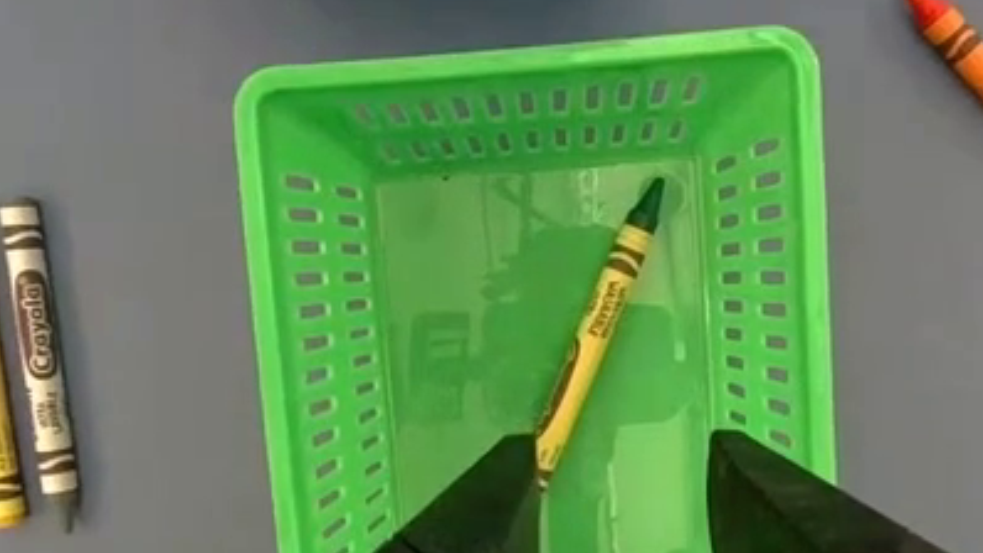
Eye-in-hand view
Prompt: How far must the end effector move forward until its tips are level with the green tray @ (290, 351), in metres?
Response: 0.056 m

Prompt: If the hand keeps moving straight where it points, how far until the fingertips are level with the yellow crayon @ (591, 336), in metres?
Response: 0.098 m

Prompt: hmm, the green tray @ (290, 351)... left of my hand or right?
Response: Left

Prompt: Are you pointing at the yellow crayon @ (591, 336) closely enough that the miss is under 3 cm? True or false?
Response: True

